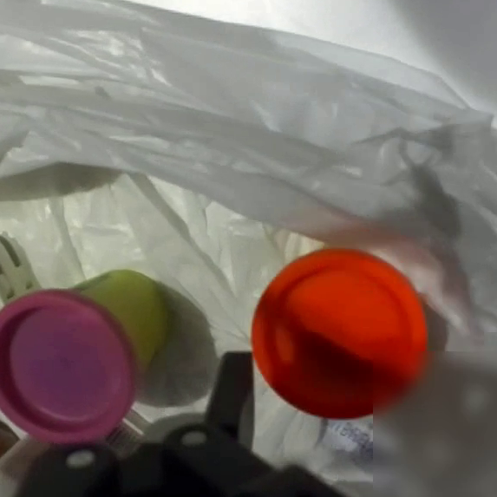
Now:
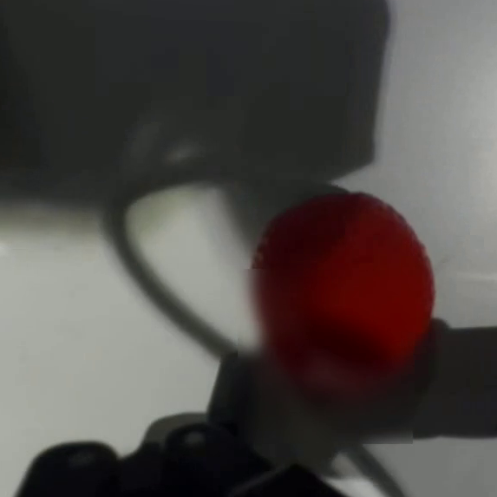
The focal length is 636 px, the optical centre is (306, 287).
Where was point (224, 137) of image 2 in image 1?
out of view
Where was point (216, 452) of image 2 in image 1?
on the gripper
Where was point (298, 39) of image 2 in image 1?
out of view
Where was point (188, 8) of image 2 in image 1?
out of view
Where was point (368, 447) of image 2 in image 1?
out of view
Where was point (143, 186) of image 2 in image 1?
out of view
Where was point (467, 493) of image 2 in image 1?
out of view
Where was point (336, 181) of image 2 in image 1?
out of view
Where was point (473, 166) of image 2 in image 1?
out of view
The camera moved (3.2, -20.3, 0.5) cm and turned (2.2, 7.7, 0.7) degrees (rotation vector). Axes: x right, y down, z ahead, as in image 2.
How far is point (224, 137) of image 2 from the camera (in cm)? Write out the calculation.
Same point in image 1: out of view, so can't triangulate
Depth by eye ≈ 16.3 cm
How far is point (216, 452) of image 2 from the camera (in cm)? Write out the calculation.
Same point in image 1: it moves with the camera, so can't triangulate
Depth by eye ≈ 11.1 cm
